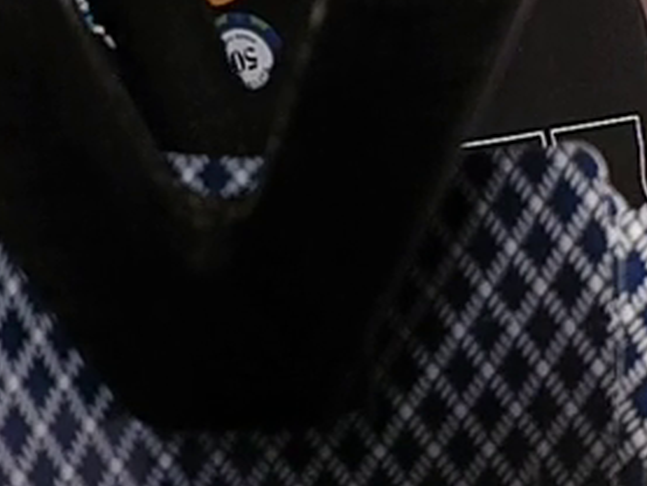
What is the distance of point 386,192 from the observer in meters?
0.046

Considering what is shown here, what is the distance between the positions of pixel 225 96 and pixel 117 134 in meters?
0.039

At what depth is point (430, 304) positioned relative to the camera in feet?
0.179

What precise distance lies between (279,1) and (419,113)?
0.285 meters

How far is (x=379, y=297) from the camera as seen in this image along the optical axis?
50 mm

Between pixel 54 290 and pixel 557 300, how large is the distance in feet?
0.114

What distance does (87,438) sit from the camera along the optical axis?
5.0 centimetres

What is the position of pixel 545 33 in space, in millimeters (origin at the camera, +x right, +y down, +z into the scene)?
(116, -107, 392)

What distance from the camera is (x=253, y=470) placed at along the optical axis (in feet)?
0.177

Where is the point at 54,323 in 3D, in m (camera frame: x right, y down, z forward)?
(-0.017, 0.005, 0.050)

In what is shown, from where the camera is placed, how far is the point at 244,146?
0.273 feet

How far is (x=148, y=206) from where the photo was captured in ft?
0.152

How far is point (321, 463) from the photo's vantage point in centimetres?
5.5

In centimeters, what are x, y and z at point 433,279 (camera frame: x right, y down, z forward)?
(0.8, 0.3, 5.5)

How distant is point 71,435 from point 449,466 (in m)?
0.026

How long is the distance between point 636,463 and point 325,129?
3.7 cm

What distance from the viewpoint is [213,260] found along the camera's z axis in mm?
48

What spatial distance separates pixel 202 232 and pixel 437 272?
0.017 m
